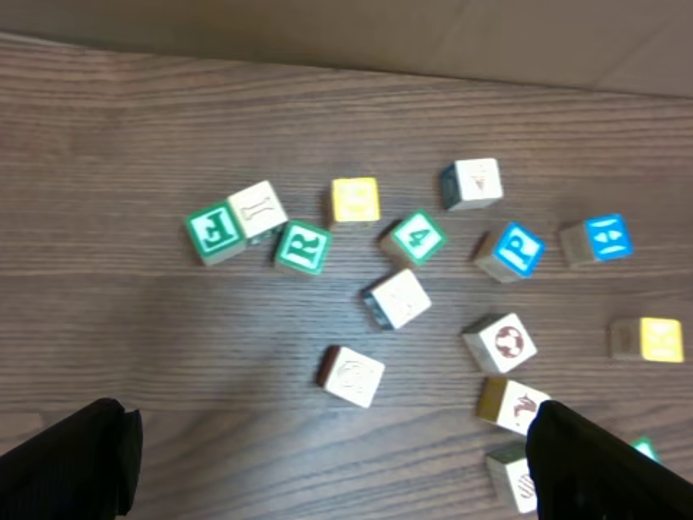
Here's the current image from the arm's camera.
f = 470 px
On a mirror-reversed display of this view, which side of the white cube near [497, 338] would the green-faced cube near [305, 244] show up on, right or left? right
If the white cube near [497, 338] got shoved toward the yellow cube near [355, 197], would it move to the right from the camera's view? no
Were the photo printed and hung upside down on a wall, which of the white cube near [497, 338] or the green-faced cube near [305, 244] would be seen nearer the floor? the green-faced cube
